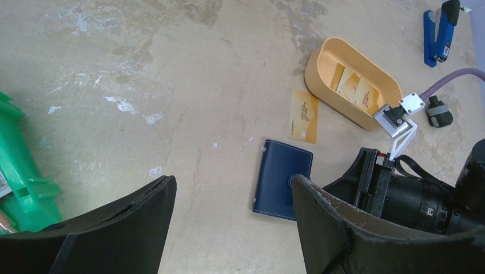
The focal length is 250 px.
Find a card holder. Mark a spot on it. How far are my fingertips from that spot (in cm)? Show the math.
Where the fingertips would meet: at (233, 180), depth ≈ 14.8 cm
Card holder: at (283, 178), depth ≈ 34.7 cm
Forward = object depth − fingertip depth = 34.7 − 14.8 = 19.9 cm
Right of the fingertips ≈ 6.1 cm
Down from the fingertips ≈ 3.0 cm
Distance = √(forward² + right² + down²) = √(19.9² + 6.1² + 3.0²) = 21.0 cm
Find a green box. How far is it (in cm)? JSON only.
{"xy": [23, 182], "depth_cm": 19.2}
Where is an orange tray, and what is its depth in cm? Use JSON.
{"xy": [320, 79], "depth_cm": 37.6}
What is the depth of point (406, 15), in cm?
57.1
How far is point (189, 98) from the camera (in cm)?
33.6
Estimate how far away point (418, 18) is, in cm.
58.9
